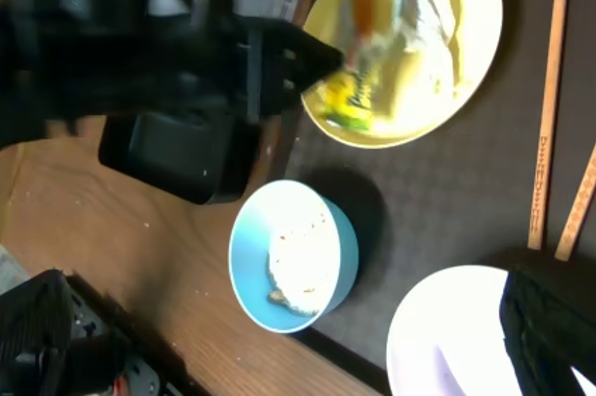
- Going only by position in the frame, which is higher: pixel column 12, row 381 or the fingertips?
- In the frame, the fingertips appear higher than pixel column 12, row 381.
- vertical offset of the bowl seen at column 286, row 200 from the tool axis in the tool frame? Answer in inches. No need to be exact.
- The TCP, moving up or down in the gripper's frame to center on the bowl seen at column 286, row 200, needs to go 6 in down.
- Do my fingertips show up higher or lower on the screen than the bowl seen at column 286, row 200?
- The fingertips are lower in the image.
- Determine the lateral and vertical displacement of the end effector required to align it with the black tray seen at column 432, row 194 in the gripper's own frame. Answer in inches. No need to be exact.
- It's 5 in right and 4 in down in the gripper's frame.
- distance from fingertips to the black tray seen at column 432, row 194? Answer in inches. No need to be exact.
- It's 11 in.
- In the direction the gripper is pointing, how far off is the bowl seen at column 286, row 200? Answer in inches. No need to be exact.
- The bowl seen at column 286, row 200 is 11 in ahead.
